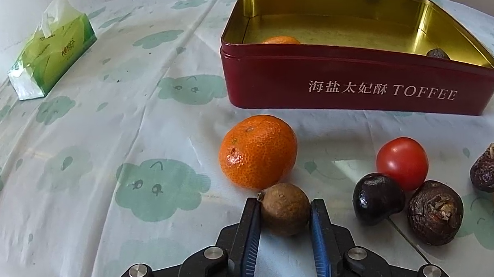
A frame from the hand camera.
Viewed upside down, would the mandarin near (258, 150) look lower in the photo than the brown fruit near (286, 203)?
yes
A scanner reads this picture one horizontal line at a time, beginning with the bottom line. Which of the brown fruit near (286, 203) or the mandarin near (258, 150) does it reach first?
the brown fruit
